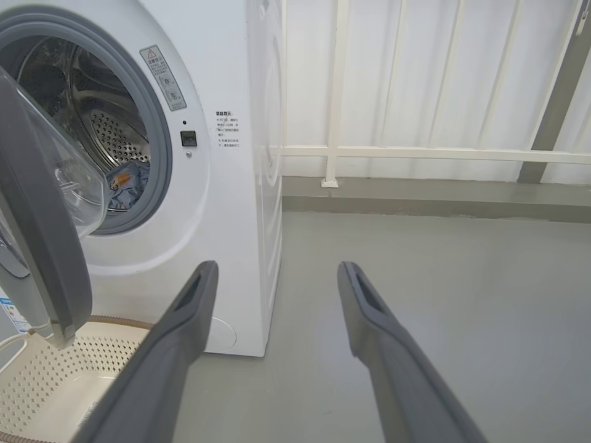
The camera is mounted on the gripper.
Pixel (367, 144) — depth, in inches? 47 in.
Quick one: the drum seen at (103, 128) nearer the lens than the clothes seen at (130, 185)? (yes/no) No.
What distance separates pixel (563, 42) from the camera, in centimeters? 103 cm.
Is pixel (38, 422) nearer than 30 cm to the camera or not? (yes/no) No.
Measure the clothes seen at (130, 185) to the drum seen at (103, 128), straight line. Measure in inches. 8 in.
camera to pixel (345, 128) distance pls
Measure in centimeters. 117 cm.
